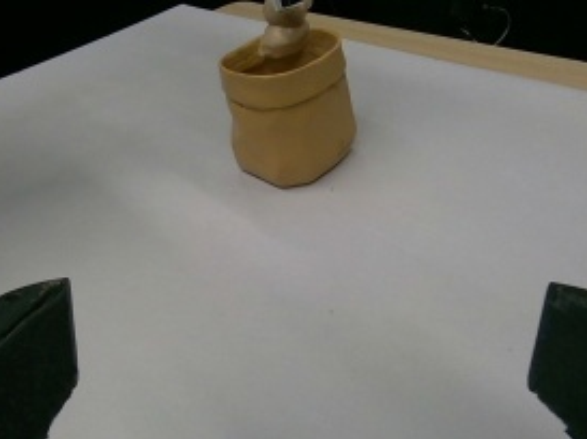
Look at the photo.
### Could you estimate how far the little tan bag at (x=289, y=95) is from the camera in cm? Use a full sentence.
The little tan bag at (x=289, y=95) lies at roughly 26.2 centimeters from the camera.

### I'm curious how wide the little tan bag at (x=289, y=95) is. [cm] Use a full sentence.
Measured across, the little tan bag at (x=289, y=95) comes to 7.3 centimeters.

